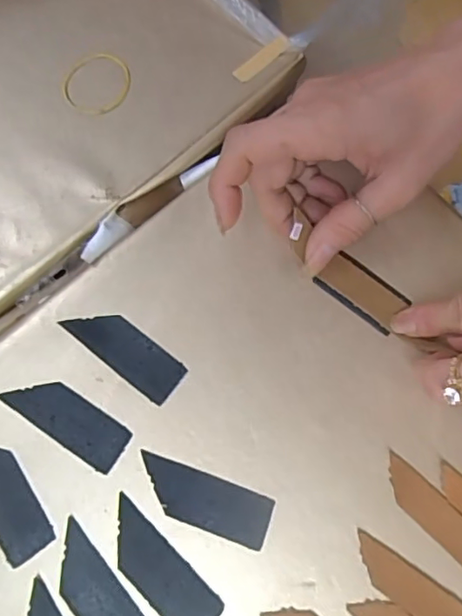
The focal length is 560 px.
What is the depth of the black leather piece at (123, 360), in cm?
28.0
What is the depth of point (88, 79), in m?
0.32
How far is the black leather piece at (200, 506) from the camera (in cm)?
25.6
